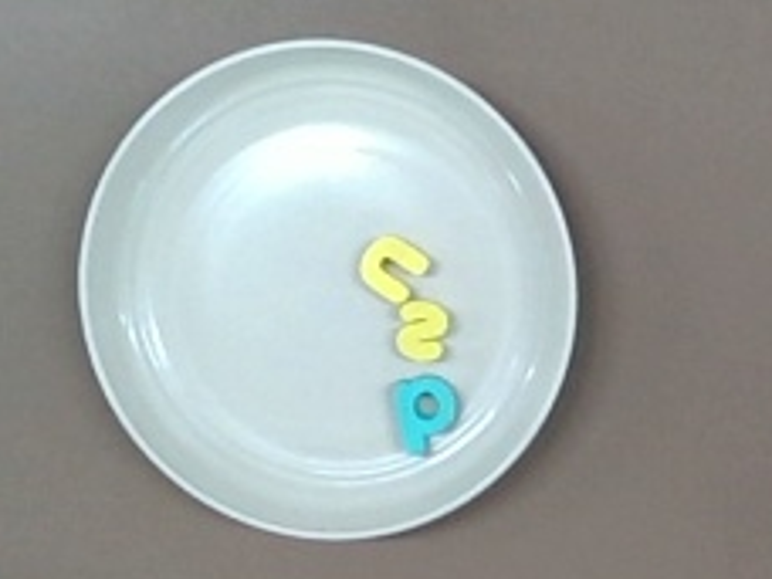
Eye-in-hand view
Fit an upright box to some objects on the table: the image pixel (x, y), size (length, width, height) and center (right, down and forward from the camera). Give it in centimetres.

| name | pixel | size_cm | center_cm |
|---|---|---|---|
| white plate | [235, 336] | [19.4, 19.3, 2.1] | [-2.2, 0.3, 54.4] |

